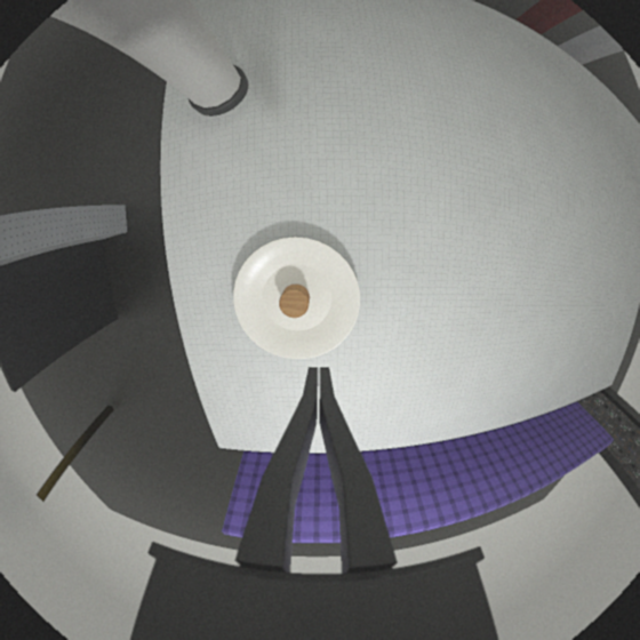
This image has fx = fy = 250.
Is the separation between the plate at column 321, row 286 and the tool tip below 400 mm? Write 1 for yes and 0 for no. 1
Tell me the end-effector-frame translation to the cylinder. 33 mm left; 0 mm up; 178 mm forward
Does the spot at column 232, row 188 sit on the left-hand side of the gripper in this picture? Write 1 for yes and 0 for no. 1
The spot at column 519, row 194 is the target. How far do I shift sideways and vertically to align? 333 mm right; 184 mm up
